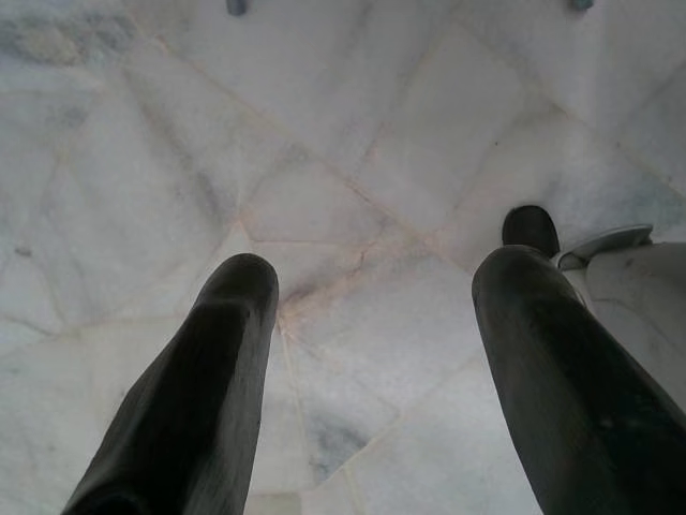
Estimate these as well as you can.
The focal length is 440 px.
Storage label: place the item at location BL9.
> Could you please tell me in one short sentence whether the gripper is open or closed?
The gripper is open.
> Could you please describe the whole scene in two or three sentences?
Two dark gripper fingers reach in from the bottom of the view, above a pale, marble-like floor with grey and brownish veins. On the right, next to one of the fingers, there is a pale grey object with a dark rounded part beside it. Two small dark things are partly visible at the top edge.
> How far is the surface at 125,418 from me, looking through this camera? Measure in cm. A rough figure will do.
Approximately 6 cm
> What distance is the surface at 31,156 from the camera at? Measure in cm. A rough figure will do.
Approximately 67 cm
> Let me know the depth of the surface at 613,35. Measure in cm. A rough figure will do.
Approximately 53 cm
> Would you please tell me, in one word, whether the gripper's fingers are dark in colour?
Yes
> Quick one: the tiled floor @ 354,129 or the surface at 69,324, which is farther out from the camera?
The surface at 69,324
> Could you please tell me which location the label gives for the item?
The label gives location BL9.
